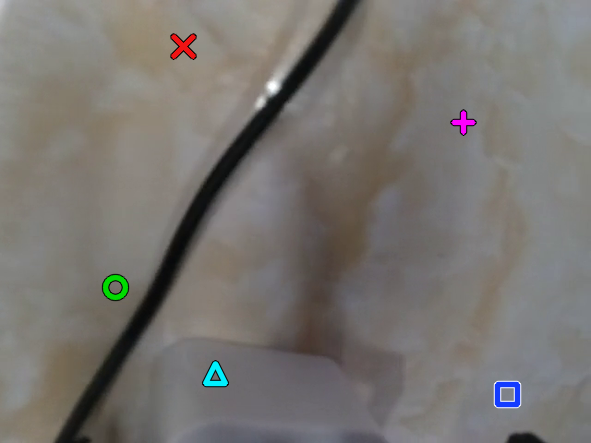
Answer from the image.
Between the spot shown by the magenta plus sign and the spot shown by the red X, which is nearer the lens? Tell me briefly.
The closer one is the spot shown by the red X.
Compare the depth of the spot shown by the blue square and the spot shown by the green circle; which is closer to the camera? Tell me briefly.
The spot shown by the green circle is closest.
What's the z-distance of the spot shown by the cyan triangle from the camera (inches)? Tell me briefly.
I'd estimate 3.7 inches.
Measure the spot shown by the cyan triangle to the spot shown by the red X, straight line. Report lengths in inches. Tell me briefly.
About 2.6 inches apart.
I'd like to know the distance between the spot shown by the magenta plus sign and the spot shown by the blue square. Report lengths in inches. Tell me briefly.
3.7 inches or so.
